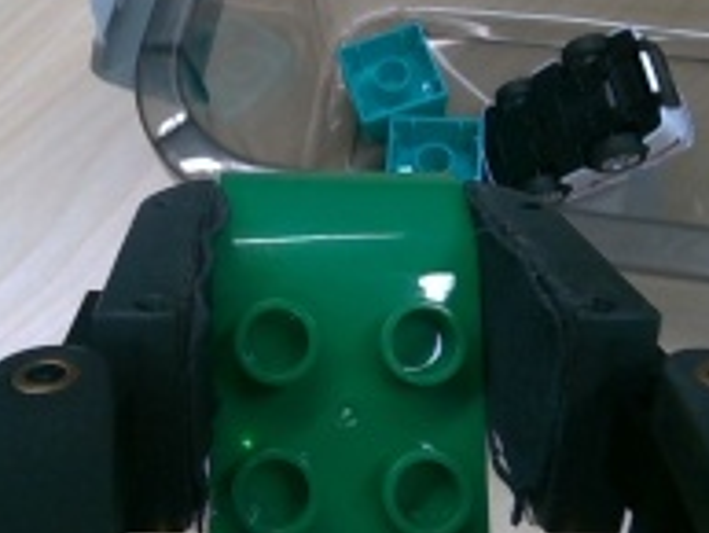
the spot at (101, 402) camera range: 67 millimeters.
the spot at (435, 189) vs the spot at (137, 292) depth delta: 28 millimeters.
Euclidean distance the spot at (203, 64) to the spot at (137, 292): 121 millimeters.
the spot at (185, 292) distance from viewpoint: 79 millimeters.
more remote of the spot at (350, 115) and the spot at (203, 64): The spot at (350, 115).
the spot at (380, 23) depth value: 324 millimeters.
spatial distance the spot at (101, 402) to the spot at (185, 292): 16 millimeters.
